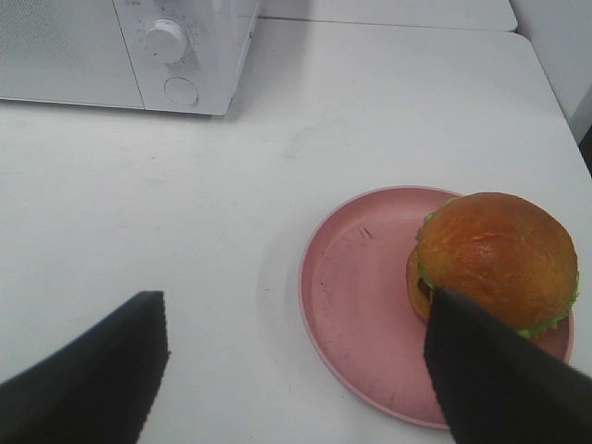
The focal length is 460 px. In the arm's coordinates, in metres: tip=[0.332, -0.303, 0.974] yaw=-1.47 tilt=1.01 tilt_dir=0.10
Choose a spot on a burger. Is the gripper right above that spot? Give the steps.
Burger: pixel (496, 254)
Spot straight below the gripper: below the picture
Error right in the picture ≈ 0.121 m
Error up in the picture ≈ 0.089 m
Picture right, in the arm's axes = (cos(yaw), sin(yaw)) = (cos(-1.47), sin(-1.47)) = (0.101, -0.995)
Picture up, in the arm's axes = (-sin(yaw), cos(yaw)) = (0.995, 0.101)
Move = error right × picture right + error up × picture up = 0.121 × (0.101, -0.995) + 0.089 × (0.995, 0.101) = (0.101, -0.111) m
New position = tip + move = (0.332, -0.303) + (0.101, -0.111) = (0.433, -0.414) m
Length of the move = √(0.101² + (-0.111)²) = 0.150 m
Lined up (within 0.02 m)? 0.150 ≥ 0.02, so no
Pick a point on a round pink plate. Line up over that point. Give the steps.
Round pink plate: pixel (357, 306)
Spot straight below the gripper: below the picture
Error right in the picture ≈ 0.059 m
Error up in the picture ≈ 0.114 m
Picture right, in the arm's axes = (cos(yaw), sin(yaw)) = (cos(-1.47), sin(-1.47)) = (0.101, -0.995)
Picture up, in the arm's axes = (-sin(yaw), cos(yaw)) = (0.995, 0.101)
Move = error right × picture right + error up × picture up = 0.059 × (0.101, -0.995) + 0.114 × (0.995, 0.101) = (0.119, -0.047) m
New position = tip + move = (0.332, -0.303) + (0.119, -0.047) = (0.451, -0.350) m
Length of the move = √(0.119² + (-0.047)²) = 0.128 m
Lined up before the move (within 0.02 m)? 0.128 ≥ 0.02, so no
